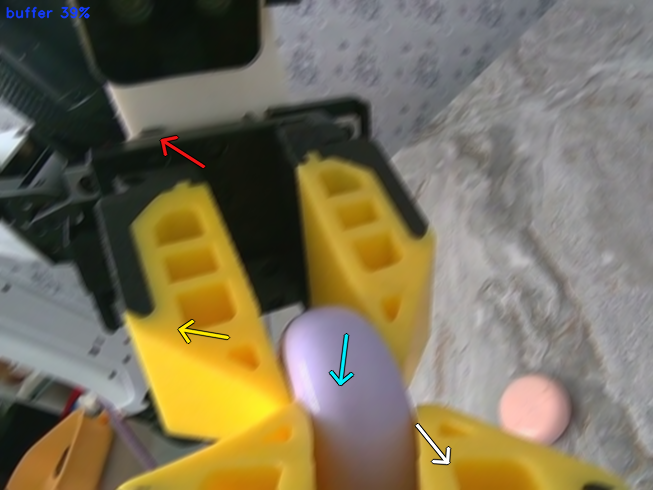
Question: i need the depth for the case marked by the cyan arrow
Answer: 0.083 m

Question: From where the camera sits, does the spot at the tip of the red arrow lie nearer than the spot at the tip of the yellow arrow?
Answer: no

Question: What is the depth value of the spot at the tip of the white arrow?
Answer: 0.069 m

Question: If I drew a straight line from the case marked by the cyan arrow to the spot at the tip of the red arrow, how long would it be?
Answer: 0.088 m

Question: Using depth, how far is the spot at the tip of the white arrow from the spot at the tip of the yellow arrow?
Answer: 0.056 m

